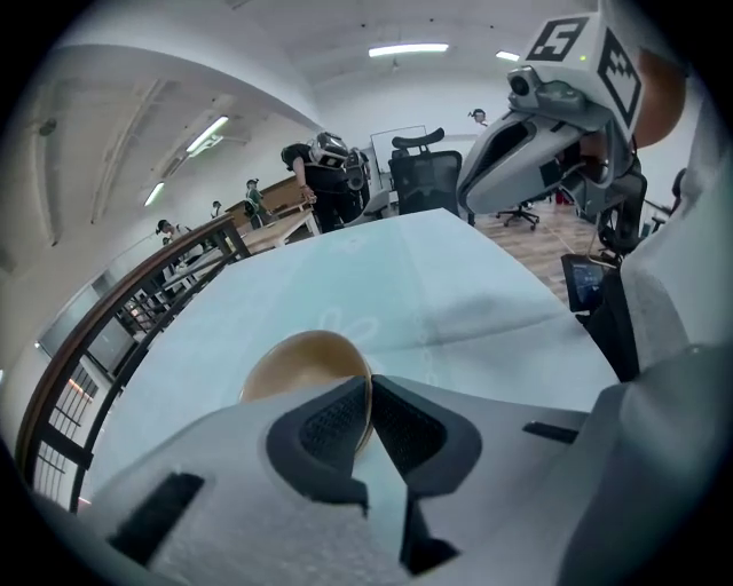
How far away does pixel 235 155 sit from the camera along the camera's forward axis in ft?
9.447

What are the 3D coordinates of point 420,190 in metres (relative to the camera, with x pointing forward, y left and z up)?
(1.061, -0.387, 0.726)

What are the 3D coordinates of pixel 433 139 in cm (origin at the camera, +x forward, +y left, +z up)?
(85.8, -44.7, 102.1)

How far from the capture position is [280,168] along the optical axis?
128.07 inches

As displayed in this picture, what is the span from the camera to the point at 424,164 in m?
0.990

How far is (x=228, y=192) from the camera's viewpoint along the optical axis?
11.194 feet

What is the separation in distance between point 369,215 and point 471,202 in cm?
87.3

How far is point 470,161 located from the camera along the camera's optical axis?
7.56 inches

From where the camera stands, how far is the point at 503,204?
0.187 meters

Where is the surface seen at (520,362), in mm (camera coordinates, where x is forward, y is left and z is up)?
(121, -142, -61)

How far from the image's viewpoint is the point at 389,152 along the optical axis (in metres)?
3.019

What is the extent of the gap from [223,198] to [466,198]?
560.9cm

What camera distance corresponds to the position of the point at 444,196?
3.288ft

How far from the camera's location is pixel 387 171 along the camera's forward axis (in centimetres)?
325.8

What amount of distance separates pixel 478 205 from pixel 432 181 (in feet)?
3.433
